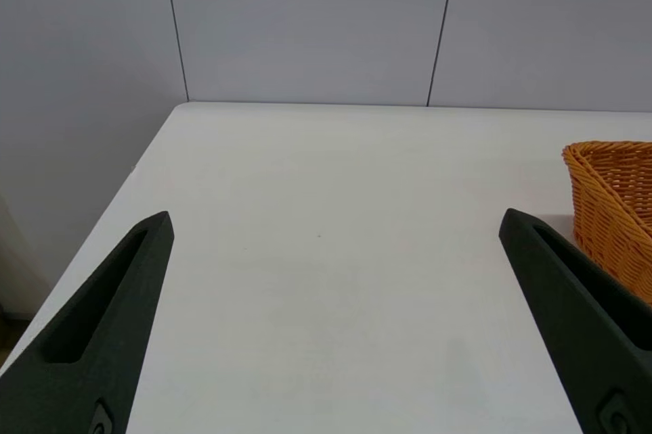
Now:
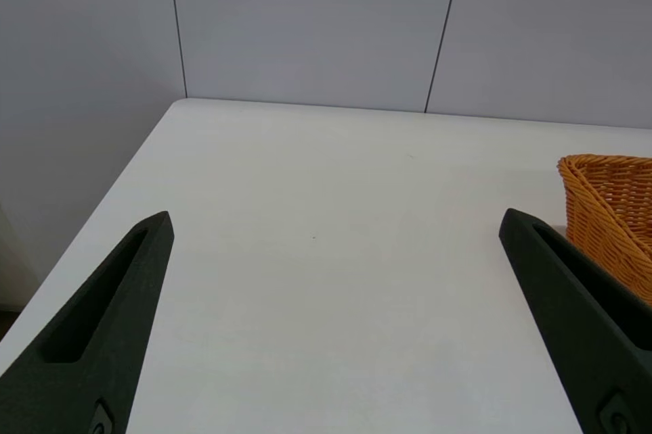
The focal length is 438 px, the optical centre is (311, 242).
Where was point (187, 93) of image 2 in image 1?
[188, 97]
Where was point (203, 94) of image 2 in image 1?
[204, 98]
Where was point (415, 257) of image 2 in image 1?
[421, 251]
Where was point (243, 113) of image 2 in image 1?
[245, 115]
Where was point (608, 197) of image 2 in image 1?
[615, 184]
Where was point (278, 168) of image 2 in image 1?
[281, 168]
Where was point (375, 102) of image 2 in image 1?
[376, 97]
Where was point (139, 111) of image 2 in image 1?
[142, 117]
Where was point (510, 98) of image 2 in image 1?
[513, 87]
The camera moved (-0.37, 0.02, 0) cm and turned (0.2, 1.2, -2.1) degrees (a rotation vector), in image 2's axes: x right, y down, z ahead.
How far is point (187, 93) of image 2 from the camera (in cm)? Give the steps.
In image 1: (188, 97)
Lens distortion: small
Corrected for the turn = (188, 97) rotated by (-0.2, -1.2, 2.1) degrees = (184, 93)
Parallax in x = 184 − 187 = -3 px, too small to triangulate
Depth ≈ 70.3 cm
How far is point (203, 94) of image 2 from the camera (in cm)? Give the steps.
In image 1: (204, 98)
Lens distortion: small
Corrected for the turn = (204, 98) rotated by (-0.2, -1.2, 2.1) degrees = (200, 95)
Parallax in x = 200 − 203 = -3 px, too small to triangulate
Depth ≈ 70.4 cm
